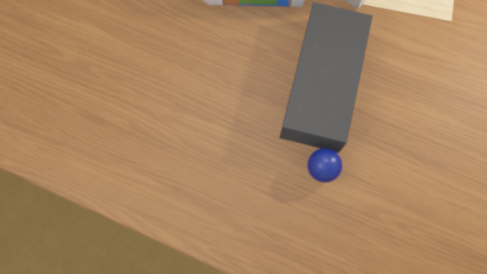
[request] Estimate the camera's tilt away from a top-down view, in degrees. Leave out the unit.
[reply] 16
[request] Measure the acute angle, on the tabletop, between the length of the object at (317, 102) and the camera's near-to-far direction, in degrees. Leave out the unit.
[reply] 14
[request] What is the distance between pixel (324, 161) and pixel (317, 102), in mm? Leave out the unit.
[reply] 68
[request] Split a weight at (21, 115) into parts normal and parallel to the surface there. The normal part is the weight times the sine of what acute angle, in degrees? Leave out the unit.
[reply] 90
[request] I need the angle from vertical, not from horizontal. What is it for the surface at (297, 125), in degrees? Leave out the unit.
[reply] 90
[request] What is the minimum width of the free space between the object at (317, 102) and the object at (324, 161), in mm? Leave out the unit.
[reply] 4
